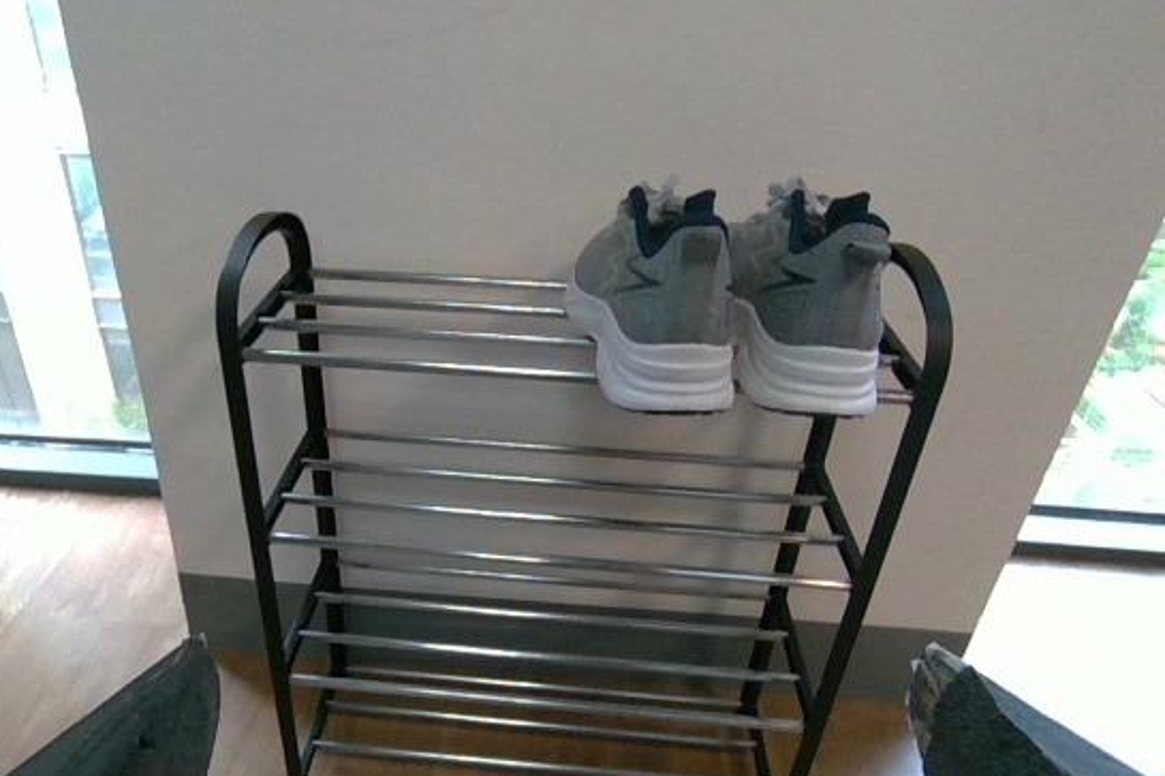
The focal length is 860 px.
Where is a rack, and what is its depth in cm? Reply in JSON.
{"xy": [606, 672], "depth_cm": 98.5}
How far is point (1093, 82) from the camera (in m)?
0.58
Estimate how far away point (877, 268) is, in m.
0.47
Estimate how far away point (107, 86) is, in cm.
66.2
